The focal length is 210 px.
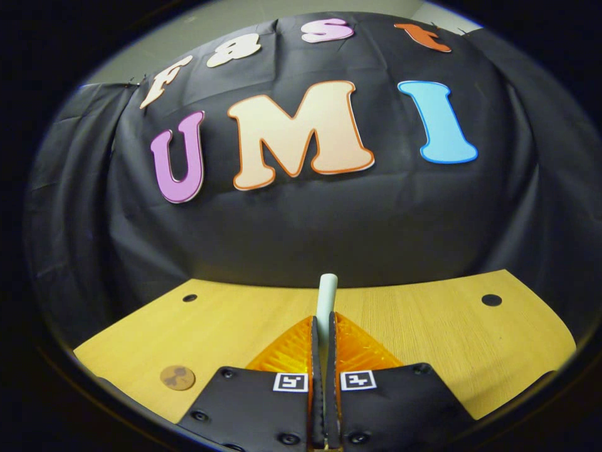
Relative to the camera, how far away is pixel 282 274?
1.815 feet

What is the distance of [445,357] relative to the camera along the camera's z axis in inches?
7.39

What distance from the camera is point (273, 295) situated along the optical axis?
1.721 ft

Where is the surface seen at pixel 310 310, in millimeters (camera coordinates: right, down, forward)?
(17, 223, 432)

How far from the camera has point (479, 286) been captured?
0.33m

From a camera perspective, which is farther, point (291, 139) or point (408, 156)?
point (291, 139)

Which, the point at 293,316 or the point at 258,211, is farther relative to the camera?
the point at 258,211

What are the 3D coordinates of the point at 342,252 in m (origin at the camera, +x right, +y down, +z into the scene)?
(0.102, 0.076, 0.493)

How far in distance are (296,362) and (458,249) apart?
52.4 cm

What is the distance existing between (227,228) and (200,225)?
9.3 centimetres

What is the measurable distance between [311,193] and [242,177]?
0.19 meters

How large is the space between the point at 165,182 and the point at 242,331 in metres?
0.54

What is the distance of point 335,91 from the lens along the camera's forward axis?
406 millimetres

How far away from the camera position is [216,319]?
42.0 centimetres

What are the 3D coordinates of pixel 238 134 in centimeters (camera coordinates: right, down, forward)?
(-17.5, -28.1, 47.6)

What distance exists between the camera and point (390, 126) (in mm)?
395

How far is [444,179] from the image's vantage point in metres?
0.38

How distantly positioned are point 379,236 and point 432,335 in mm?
287

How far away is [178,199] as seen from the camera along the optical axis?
53.4 centimetres

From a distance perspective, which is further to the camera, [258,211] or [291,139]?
[258,211]

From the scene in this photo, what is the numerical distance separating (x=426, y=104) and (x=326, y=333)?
583 millimetres
